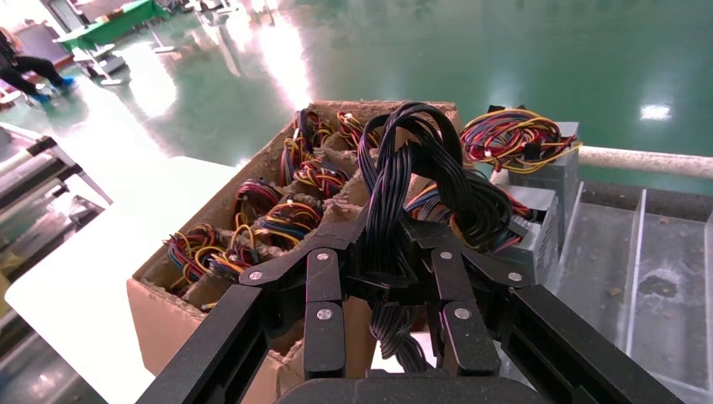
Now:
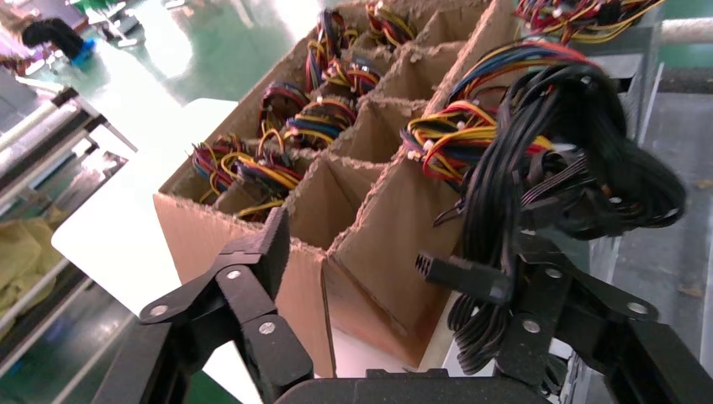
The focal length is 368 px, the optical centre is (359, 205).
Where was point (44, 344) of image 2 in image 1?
out of view
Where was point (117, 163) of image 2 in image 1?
[86, 209]
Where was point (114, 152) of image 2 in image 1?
[85, 197]
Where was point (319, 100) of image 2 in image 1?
[289, 202]
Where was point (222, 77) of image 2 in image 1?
[203, 124]
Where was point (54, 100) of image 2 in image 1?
[30, 149]
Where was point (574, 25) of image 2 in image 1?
[506, 157]
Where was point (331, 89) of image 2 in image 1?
[302, 187]
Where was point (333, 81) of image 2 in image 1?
[303, 181]
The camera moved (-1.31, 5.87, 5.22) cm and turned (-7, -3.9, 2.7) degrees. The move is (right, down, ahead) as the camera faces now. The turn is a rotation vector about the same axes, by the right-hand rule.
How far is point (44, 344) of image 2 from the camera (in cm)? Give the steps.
Same point in image 1: out of view, so can't triangulate
Estimated depth ≈ 178.9 cm
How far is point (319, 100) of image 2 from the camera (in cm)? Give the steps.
Same point in image 1: (289, 202)
Lens distortion: small
With the camera's turn undone = (289, 202) rotated by (7, 3.9, -2.7) degrees = (313, 160)
Parallax in y = 160 - 100 = 60 px
Pixels from centre = 160 - 205 = -45 px
Depth = (focal length * move down - pixels from centre * move ahead) / parallax = (368 * 5.87 - (-45) * 5.22) / 60 = (2160.16 - (-234.9)) / 60 = 2395.06 / 60 = 39.9 cm
